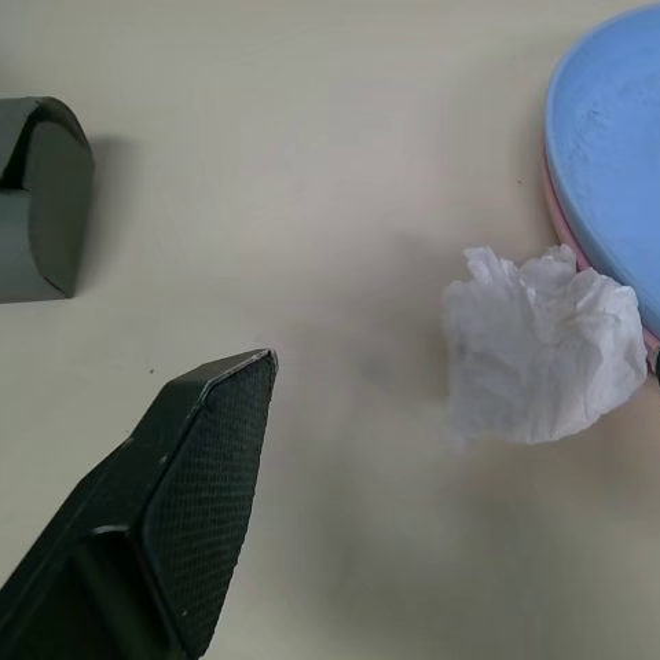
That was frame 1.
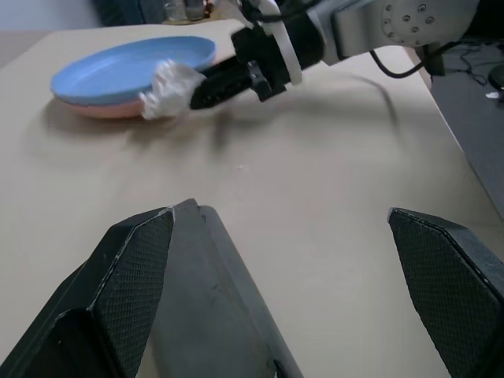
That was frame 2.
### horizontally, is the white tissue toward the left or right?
Left.

